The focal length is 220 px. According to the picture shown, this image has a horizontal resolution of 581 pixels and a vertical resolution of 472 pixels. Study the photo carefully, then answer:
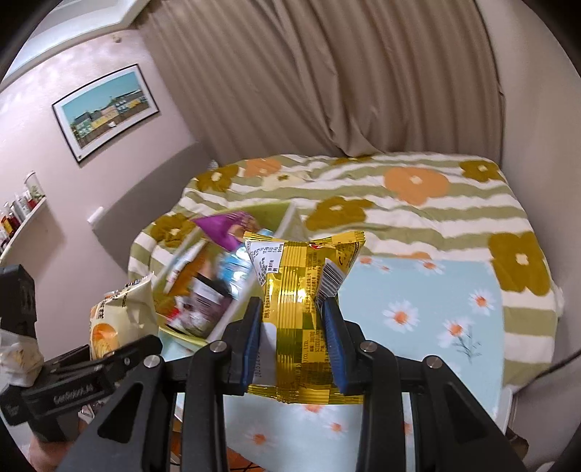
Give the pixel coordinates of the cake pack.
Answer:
[120, 316]

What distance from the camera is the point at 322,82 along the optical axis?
0.94 metres

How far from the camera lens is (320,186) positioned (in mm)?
977

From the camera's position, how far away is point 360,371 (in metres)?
0.07

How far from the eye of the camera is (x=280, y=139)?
133.0 cm

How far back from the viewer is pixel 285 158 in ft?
4.27

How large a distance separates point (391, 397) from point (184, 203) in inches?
50.79

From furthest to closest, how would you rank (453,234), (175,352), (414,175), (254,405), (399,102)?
(399,102) > (414,175) > (453,234) > (175,352) > (254,405)

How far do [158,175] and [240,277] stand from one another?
4.368 feet

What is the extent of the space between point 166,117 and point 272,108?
83.7 centimetres

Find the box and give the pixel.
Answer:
(232, 308)

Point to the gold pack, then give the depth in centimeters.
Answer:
(297, 301), 10.5 centimeters

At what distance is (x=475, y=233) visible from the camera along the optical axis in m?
0.51

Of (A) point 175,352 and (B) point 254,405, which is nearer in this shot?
(B) point 254,405

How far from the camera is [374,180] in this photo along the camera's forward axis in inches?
33.61

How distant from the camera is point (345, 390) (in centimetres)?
6.2

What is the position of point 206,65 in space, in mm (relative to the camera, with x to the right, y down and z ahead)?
(-584, -1271, 1075)

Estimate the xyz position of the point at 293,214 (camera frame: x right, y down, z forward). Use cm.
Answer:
(0.5, -5.6, 37.3)

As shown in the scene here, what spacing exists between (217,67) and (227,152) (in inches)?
26.63

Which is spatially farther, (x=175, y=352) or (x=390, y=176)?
(x=390, y=176)
